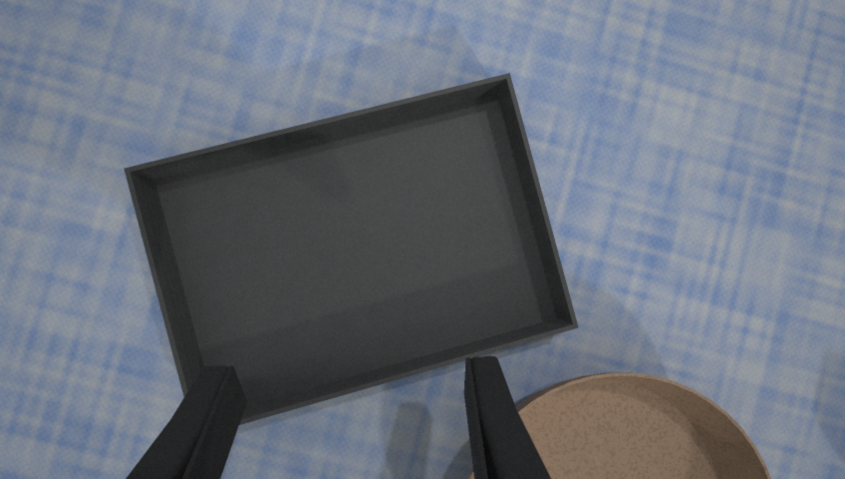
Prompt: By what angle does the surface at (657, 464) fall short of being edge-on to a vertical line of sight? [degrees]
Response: 90 degrees

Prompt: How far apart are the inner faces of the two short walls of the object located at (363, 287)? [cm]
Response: 13.5 cm

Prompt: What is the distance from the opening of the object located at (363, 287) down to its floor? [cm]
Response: 1.5 cm

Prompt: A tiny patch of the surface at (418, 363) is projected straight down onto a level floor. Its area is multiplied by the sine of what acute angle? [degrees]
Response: 1 degree

